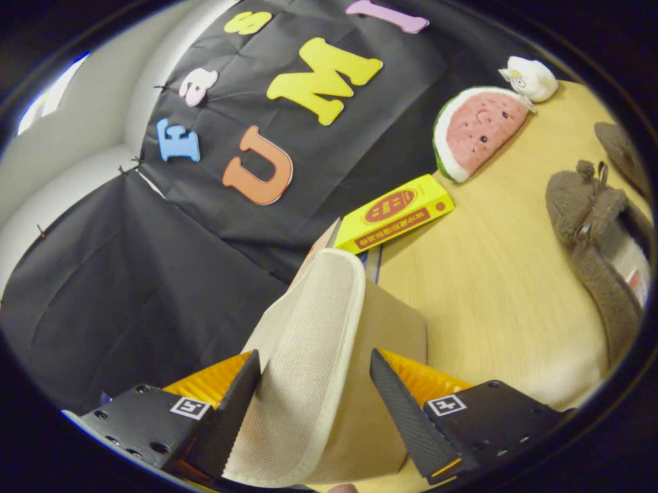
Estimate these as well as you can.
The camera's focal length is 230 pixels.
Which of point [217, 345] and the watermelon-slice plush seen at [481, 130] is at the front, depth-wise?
Of point [217, 345] and the watermelon-slice plush seen at [481, 130], the shallower in depth is the watermelon-slice plush seen at [481, 130].
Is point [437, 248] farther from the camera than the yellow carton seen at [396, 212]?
no
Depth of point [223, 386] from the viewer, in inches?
From the viewpoint of this photo, point [223, 386] is 3.3 inches away.
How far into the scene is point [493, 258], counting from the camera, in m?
Relative to the camera, point [493, 258] sits at a depth of 0.232 metres.
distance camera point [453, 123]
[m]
The depth of point [453, 123] is 0.335 metres.
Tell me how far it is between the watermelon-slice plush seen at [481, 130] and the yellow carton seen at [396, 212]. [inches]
The watermelon-slice plush seen at [481, 130] and the yellow carton seen at [396, 212] are 11.0 inches apart.
